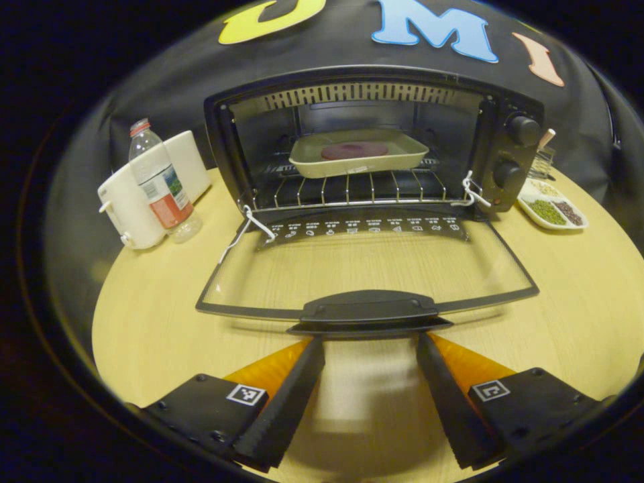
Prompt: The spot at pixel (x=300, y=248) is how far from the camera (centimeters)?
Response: 25.3 centimeters

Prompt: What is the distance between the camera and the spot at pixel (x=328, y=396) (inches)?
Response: 4.9 inches

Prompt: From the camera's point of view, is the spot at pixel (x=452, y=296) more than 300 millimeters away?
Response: no

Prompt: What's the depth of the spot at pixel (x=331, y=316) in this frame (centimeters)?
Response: 12.8 centimeters

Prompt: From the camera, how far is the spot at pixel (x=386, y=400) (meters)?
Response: 0.112 meters

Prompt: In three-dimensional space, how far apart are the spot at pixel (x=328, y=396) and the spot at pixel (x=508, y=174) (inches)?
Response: 11.8 inches

